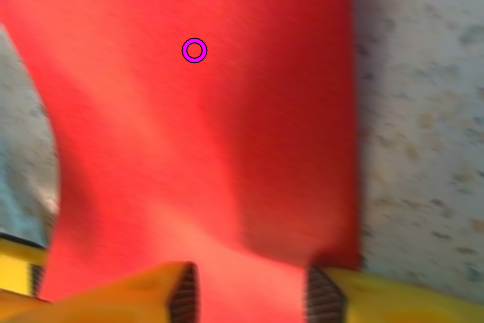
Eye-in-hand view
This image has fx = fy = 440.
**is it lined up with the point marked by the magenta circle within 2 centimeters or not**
Nope.

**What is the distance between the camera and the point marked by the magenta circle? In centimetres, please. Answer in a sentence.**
The range from the camera to the point marked by the magenta circle is 9 centimeters.

